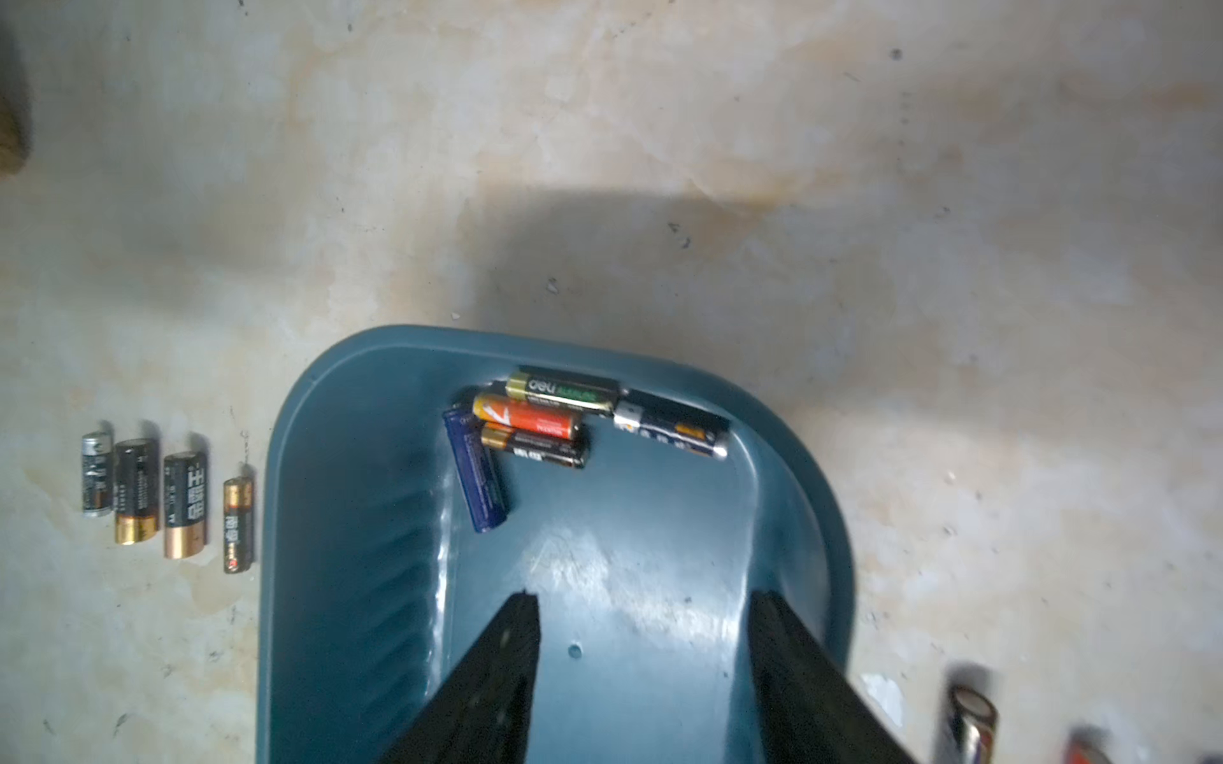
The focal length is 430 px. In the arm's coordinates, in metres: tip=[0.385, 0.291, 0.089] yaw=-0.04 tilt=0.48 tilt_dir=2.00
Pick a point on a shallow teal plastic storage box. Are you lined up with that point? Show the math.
Shallow teal plastic storage box: at (643, 542)
Going straight down, the gripper lands at: (679, 510)
Error right in the image ≈ -0.014 m
Error up in the image ≈ -0.014 m
Image right, in the arm's axes = (cos(yaw), sin(yaw)) = (cos(-0.04), sin(-0.04)) = (0.999, -0.040)
Image up, in the arm's axes = (-sin(yaw), cos(yaw)) = (0.040, 0.999)
Move = error right * image right + error up * image up = -0.014 * (0.999, -0.040) + (-0.014) * (0.040, 0.999) = (-0.015, -0.013) m
Target = tip + move = (0.385, 0.291) + (-0.015, -0.013) = (0.370, 0.278) m
Length of the move = sqrt((-0.015)^2 + (-0.013)^2) = 0.01985 m
Lined up (within 0.02 m)? 0.01985 < 0.02, so yes
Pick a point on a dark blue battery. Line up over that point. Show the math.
Dark blue battery: at (478, 479)
Going straight down, the gripper lands at: (679, 510)
Error right in the image ≈ -0.078 m
Error up in the image ≈ 0.009 m
Image right, in the arm's axes = (cos(yaw), sin(yaw)) = (cos(-0.04), sin(-0.04)) = (0.999, -0.040)
Image up, in the arm's axes = (-sin(yaw), cos(yaw)) = (0.040, 0.999)
Move = error right * image right + error up * image up = -0.078 * (0.999, -0.040) + 0.009 * (0.040, 0.999) = (-0.078, 0.012) m
Target = tip + move = (0.385, 0.291) + (-0.078, 0.012) = (0.307, 0.303) m
Length of the move = sqrt((-0.078)^2 + 0.012^2) = 0.079 m
Lined up to begin with (within 0.02 m)? 0.079 >= 0.02, so no
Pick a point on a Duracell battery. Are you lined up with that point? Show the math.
Duracell battery: at (239, 489)
Going straight down, the gripper lands at: (679, 510)
Error right in the image ≈ -0.215 m
Error up in the image ≈ -0.008 m (measured parallel to the ground, though from here the point appears above the landing spot)
Image right, in the arm's axes = (cos(yaw), sin(yaw)) = (cos(-0.04), sin(-0.04)) = (0.999, -0.040)
Image up, in the arm's axes = (-sin(yaw), cos(yaw)) = (0.040, 0.999)
Move = error right * image right + error up * image up = -0.215 * (0.999, -0.040) + (-0.008) * (0.040, 0.999) = (-0.215, 0.001) m
Target = tip + move = (0.385, 0.291) + (-0.215, 0.001) = (0.170, 0.292) m
Length of the move = sqrt((-0.215)^2 + 0.001^2) = 0.215 m
Lined up (within 0.02 m)? 0.215 >= 0.02, so no
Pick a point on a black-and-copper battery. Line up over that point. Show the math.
Black-and-copper battery: at (185, 470)
Going straight down, the gripper lands at: (679, 510)
Error right in the image ≈ -0.246 m
Error up in the image ≈ -0.001 m
Image right, in the arm's axes = (cos(yaw), sin(yaw)) = (cos(-0.04), sin(-0.04)) = (0.999, -0.040)
Image up, in the arm's axes = (-sin(yaw), cos(yaw)) = (0.040, 0.999)
Move = error right * image right + error up * image up = -0.246 * (0.999, -0.040) + (-0.001) * (0.040, 0.999) = (-0.246, 0.009) m
Target = tip + move = (0.385, 0.291) + (-0.246, 0.009) = (0.139, 0.300) m
Length of the move = sqrt((-0.246)^2 + 0.009^2) = 0.246 m
Lined up to begin with (within 0.02 m)? 0.246 >= 0.02, so no
